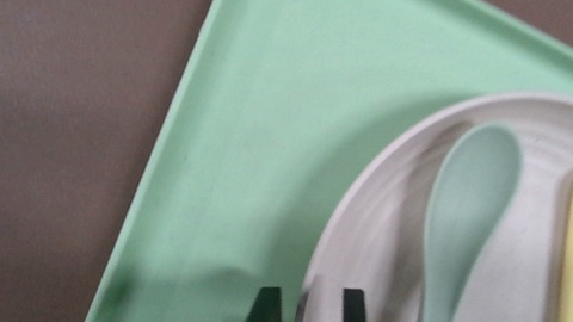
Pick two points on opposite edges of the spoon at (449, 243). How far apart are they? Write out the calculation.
True size ≈ 8.1 cm
Edge pixels: (419, 314), (501, 125)
Size in pixels = √((501 - 419)² + (314 - 125)²) = 206 px
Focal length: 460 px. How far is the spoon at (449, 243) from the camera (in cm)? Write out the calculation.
Distance = focal length × true size / size in pixels = 460 × 8.1 / 206 = 18.1 cm
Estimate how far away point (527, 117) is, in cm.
18.7
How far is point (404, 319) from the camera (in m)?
0.18
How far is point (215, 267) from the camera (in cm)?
17.4
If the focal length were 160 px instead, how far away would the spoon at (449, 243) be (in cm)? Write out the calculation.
Distance = focal length × true size / size in pixels = 160 × 8.1 / 206 = 6.3 cm
